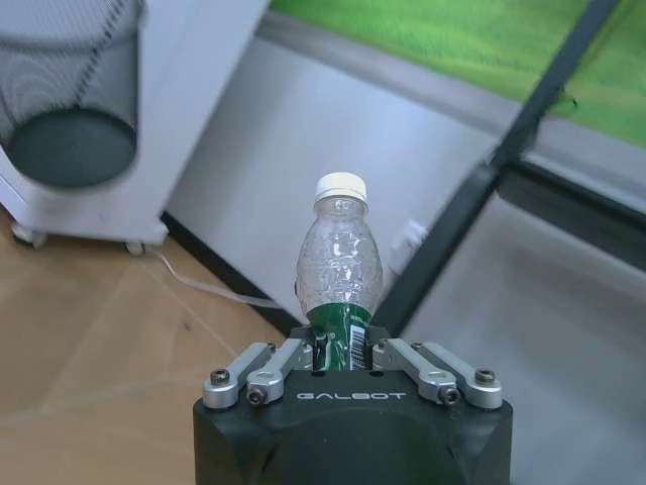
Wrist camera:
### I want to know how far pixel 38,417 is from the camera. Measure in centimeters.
Approximately 48.1 cm

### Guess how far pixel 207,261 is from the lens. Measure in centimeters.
Approximately 120.1 cm

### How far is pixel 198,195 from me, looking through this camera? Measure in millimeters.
Approximately 1253 mm

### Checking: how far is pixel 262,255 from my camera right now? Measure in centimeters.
Approximately 111.2 cm

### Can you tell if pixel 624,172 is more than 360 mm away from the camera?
Yes

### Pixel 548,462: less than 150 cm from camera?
Yes

